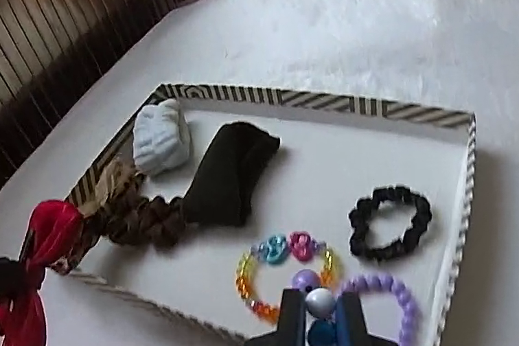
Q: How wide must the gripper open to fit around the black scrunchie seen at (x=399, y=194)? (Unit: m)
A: 0.058 m
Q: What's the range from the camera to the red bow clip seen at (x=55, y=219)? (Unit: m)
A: 0.220 m
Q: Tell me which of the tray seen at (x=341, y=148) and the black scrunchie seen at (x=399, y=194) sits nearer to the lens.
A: the black scrunchie
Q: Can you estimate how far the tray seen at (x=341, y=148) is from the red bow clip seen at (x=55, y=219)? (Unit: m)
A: 0.243 m
